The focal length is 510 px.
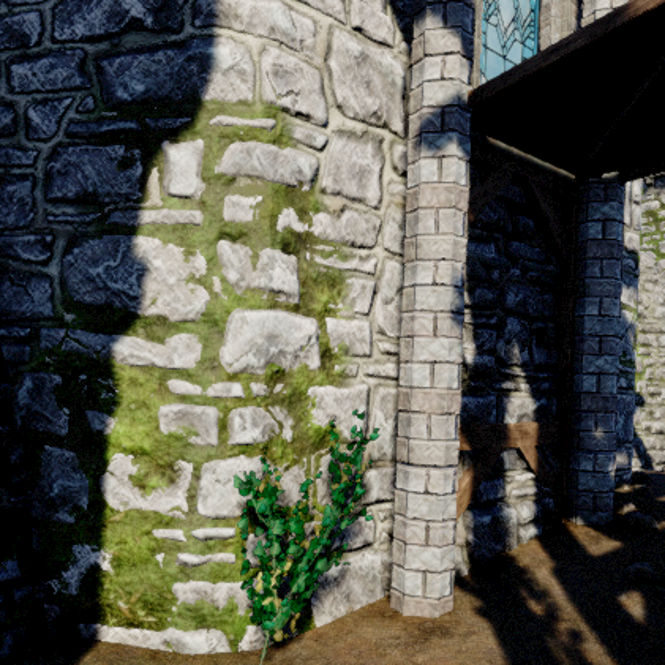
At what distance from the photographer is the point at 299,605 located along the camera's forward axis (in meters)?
4.01

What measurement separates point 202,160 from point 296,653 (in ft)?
14.1

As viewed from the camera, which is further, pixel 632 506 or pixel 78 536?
pixel 632 506

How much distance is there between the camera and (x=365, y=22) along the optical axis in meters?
5.21

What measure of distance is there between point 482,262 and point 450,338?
1.59 m

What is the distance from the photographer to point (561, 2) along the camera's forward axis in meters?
7.02

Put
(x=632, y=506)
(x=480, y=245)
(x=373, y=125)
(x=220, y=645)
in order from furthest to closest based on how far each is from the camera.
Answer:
(x=632, y=506) > (x=480, y=245) > (x=373, y=125) > (x=220, y=645)

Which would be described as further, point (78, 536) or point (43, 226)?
point (43, 226)

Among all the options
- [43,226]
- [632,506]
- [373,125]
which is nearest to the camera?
[43,226]

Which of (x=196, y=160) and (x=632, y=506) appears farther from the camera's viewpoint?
(x=632, y=506)

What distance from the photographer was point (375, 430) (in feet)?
15.2

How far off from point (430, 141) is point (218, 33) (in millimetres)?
2094

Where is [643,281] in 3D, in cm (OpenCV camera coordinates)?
(832, -128, 1380)

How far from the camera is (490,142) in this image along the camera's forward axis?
5865mm

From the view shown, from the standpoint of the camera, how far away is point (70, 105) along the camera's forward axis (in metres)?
4.73

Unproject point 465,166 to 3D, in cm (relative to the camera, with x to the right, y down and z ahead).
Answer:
(128, -157, 505)

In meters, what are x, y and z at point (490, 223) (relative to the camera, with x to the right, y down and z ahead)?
(1.88, -1.27, 6.18)

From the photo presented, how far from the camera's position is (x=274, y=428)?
4.38m

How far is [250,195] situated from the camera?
4464 mm

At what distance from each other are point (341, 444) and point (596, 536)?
3.61 meters

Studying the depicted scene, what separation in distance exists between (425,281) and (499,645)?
328 cm

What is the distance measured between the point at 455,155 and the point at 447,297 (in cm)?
135

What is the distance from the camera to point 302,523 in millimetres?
4092
